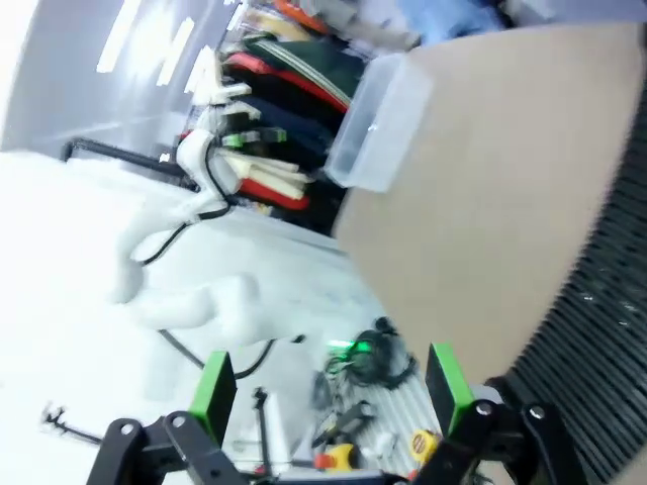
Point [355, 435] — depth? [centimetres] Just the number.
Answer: 85.1
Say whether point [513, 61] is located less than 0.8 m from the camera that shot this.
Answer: yes
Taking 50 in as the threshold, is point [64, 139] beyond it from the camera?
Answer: yes
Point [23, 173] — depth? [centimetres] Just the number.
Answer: 152.7
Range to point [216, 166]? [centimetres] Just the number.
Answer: 80.2
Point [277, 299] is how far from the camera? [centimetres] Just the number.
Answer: 96.7
